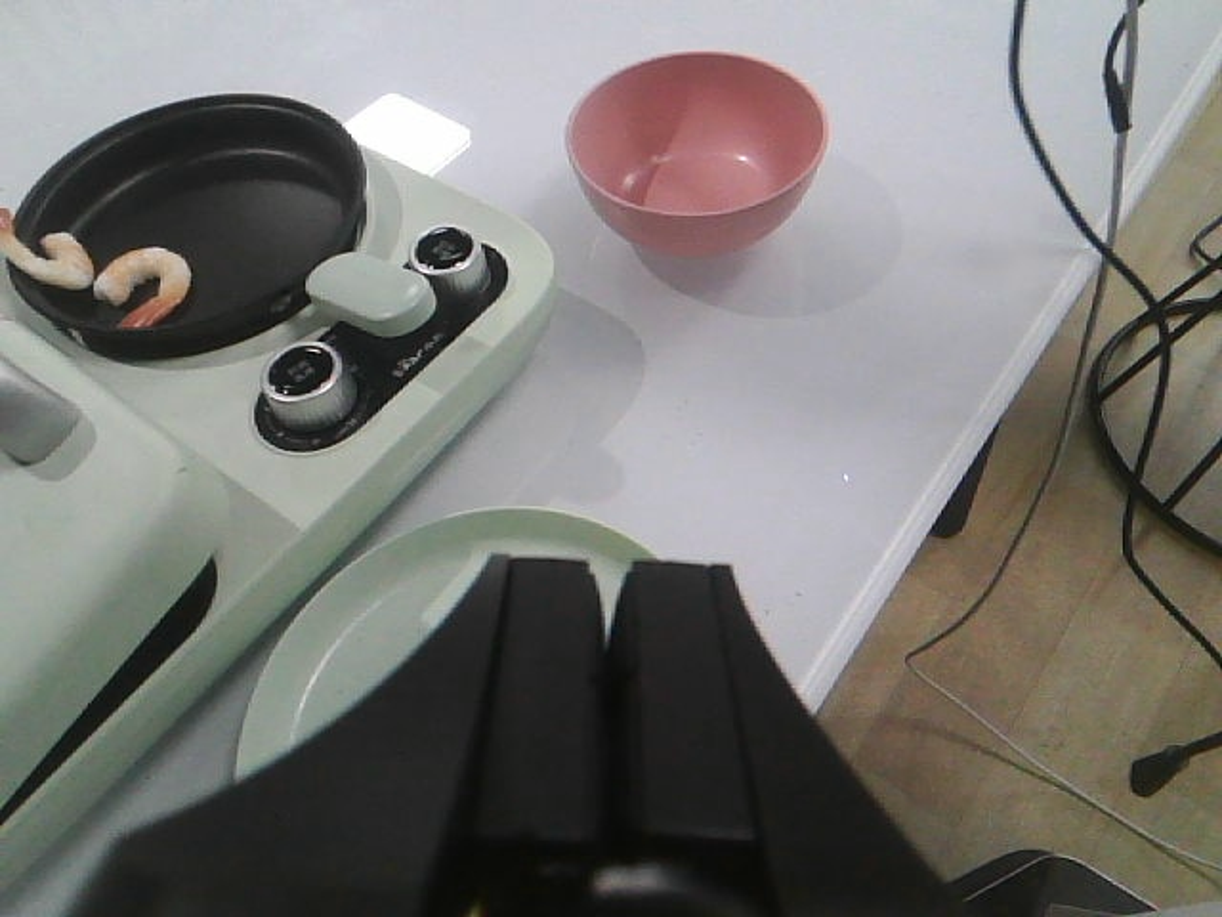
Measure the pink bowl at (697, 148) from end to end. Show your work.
Physical span ≈ 12.9 cm
Endpoints: (569, 153), (823, 153)
Span in pixels = 823 − 569 = 254 px
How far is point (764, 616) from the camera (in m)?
0.387
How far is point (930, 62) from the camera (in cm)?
60.3
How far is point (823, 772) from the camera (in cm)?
7.7
